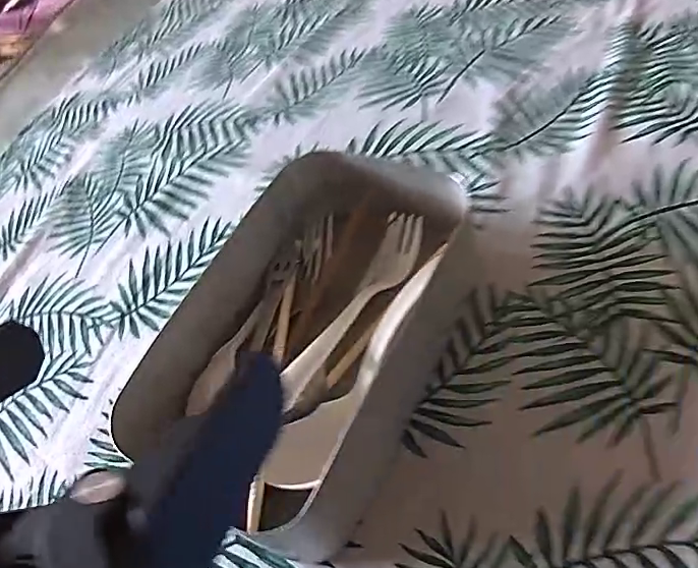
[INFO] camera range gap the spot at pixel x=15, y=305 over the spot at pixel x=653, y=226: 13.2 centimetres
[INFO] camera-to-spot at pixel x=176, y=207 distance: 46.8 centimetres
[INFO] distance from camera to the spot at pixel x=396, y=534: 27.4 centimetres
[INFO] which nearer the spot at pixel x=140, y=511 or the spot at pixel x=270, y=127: the spot at pixel x=140, y=511
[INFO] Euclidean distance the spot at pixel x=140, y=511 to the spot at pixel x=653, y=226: 32.2 centimetres
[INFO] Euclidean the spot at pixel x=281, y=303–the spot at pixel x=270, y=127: 19.6 centimetres
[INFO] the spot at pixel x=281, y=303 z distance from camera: 35.7 centimetres
